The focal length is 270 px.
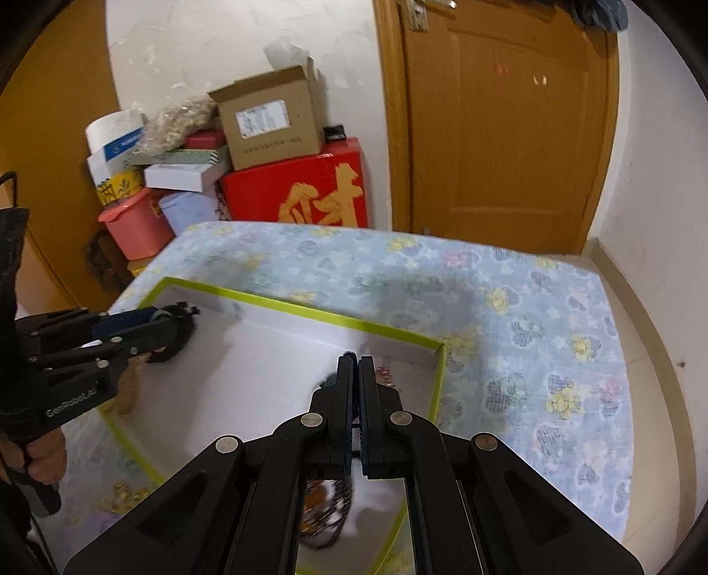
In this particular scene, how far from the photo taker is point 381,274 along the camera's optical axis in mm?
252

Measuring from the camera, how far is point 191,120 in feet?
1.588

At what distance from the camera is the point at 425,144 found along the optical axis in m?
0.707

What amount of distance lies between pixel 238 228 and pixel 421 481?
37.9 centimetres

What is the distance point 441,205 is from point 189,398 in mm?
897

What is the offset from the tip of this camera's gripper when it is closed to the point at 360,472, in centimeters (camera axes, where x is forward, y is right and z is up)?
(0.6, 0.3, -6.6)

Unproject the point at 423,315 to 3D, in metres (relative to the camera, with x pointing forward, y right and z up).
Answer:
(0.213, 0.057, -0.014)

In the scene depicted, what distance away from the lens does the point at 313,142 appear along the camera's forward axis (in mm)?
610

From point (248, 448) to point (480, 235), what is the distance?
1.047m

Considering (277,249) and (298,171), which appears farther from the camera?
(298,171)

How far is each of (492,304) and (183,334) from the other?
273mm

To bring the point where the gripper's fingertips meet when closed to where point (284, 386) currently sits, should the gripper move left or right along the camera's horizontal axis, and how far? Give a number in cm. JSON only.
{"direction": "left", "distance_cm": 4.9}

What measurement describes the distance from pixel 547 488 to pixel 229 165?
84.4cm

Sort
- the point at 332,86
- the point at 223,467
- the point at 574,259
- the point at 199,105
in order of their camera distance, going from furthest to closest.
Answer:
the point at 574,259 → the point at 332,86 → the point at 199,105 → the point at 223,467

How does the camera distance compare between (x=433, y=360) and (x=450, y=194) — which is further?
(x=450, y=194)

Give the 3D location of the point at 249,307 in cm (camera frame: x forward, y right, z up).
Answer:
(21.2, -8.4, -0.8)

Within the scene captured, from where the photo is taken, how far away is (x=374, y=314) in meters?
0.220

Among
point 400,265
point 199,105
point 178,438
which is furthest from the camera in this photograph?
point 199,105

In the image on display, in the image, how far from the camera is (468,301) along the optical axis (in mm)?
216

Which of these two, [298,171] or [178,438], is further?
[298,171]

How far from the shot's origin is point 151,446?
0.146 metres

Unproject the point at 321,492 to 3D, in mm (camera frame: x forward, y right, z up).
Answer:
(119, -17, -106)

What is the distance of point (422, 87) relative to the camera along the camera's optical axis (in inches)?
22.63

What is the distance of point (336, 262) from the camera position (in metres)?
0.271

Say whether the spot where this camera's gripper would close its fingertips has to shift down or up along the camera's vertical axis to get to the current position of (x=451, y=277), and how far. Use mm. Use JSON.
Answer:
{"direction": "up", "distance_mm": 54}

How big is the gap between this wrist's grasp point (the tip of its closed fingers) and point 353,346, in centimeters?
6.0

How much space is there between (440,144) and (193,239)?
718mm
